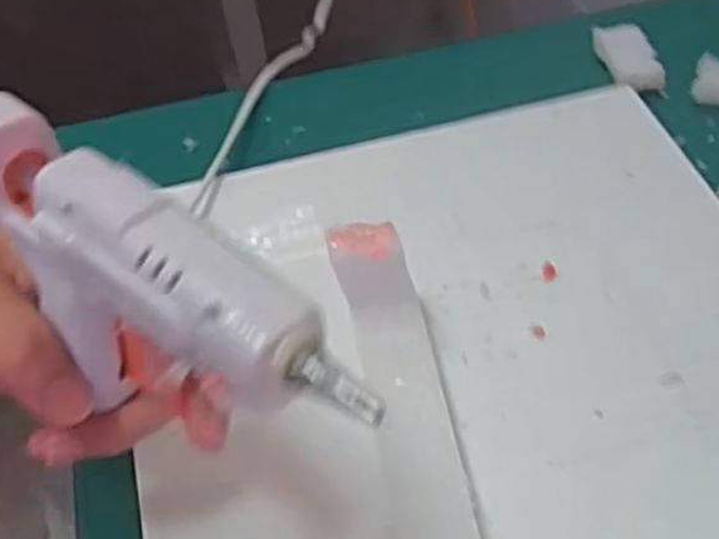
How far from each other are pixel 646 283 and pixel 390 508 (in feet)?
0.554

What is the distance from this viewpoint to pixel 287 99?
543mm

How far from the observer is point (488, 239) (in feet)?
1.433

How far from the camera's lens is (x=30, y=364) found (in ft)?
0.858

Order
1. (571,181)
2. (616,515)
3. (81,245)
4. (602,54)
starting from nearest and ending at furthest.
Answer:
1. (81,245)
2. (616,515)
3. (571,181)
4. (602,54)

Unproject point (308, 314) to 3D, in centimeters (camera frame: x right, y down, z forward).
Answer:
(-1.1, 1.0, 19.1)

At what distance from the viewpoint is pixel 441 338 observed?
0.394m

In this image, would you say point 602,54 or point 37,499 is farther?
point 37,499

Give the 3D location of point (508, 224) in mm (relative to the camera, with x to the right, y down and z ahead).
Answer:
(76, -23, 442)

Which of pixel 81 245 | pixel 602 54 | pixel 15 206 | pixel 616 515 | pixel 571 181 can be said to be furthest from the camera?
pixel 602 54

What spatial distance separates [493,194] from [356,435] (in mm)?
167

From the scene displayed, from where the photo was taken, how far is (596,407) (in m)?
0.359

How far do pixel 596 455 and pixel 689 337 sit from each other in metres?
0.076

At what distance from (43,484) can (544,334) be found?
103.5cm

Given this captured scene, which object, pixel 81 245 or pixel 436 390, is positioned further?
pixel 436 390

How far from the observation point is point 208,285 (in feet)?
0.641

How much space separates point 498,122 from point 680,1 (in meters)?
0.180

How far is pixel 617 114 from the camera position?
478 mm

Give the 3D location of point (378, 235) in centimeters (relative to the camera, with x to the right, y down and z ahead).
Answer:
(0.8, -1.4, 35.6)

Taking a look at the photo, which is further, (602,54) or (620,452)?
(602,54)

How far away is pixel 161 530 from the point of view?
34.5cm

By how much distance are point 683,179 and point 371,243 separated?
19.3 centimetres

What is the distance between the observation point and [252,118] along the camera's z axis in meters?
0.528
